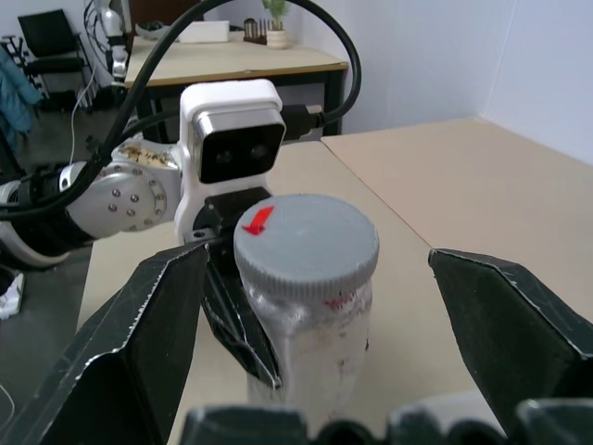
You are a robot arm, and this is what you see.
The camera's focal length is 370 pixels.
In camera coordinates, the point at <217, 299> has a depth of 16 cm.
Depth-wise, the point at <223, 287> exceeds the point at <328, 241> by 5 cm.
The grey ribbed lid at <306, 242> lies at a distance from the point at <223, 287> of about 6 cm.
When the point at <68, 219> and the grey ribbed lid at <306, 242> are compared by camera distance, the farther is the point at <68, 219>.
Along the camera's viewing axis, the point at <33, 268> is 28 cm out.
